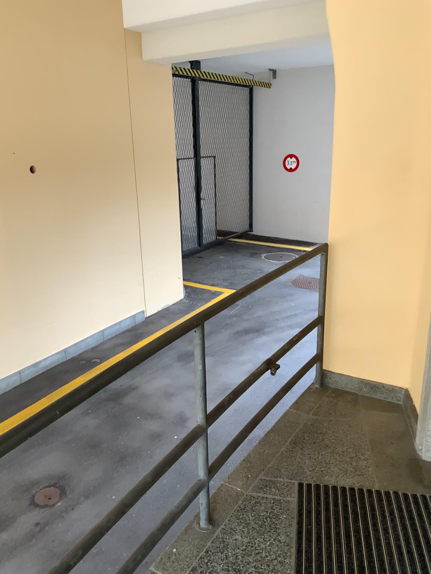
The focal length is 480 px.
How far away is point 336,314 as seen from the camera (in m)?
2.94

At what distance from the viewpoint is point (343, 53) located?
8.38 feet

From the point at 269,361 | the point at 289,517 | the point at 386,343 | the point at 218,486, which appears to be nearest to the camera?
the point at 289,517

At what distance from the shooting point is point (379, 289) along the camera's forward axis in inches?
110

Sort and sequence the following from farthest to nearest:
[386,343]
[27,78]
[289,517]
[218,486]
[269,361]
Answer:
[27,78], [386,343], [269,361], [218,486], [289,517]

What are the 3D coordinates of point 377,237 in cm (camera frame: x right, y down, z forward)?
(93, -25, 272)

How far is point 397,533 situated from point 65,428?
122 inches

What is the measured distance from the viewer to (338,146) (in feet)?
8.85

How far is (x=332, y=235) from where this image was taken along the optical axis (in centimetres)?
283

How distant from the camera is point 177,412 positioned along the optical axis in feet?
14.6

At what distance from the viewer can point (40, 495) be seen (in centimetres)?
341

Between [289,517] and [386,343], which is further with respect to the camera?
[386,343]

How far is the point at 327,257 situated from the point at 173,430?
2205 mm

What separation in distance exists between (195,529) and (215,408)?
1.83 ft

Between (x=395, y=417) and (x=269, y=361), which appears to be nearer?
(x=269, y=361)

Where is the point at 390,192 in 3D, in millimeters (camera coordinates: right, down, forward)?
(965, -482, 2617)

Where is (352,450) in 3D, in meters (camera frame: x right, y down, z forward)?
(0.70, 0.87, 2.43)

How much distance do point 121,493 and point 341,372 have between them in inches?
70.5

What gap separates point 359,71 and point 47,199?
3518 mm

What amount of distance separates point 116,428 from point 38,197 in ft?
8.10

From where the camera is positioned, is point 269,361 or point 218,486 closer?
point 218,486

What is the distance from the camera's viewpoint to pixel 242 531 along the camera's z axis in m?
1.94

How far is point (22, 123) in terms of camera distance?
15.3 ft
